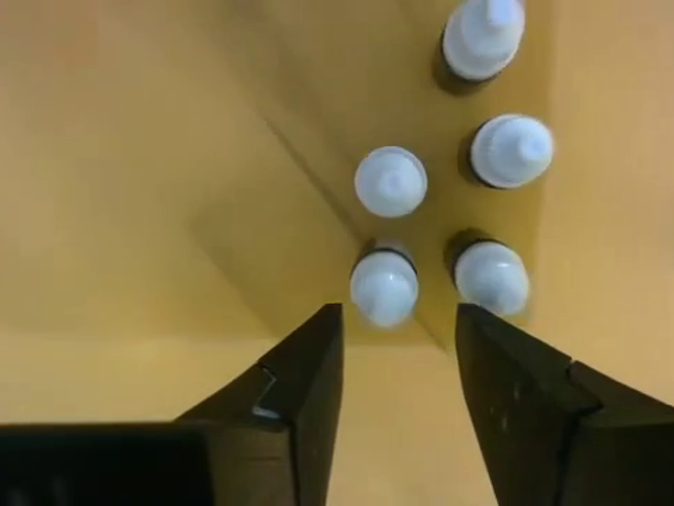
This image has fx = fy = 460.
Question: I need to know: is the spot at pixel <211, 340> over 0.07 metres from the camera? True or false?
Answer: True

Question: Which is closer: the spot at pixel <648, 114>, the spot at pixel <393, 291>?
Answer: The spot at pixel <393, 291>

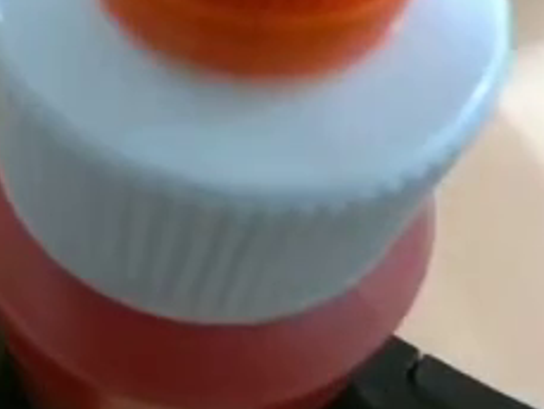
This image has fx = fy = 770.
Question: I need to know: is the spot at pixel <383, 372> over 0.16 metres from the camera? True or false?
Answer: False

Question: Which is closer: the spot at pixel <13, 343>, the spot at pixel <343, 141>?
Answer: The spot at pixel <343, 141>

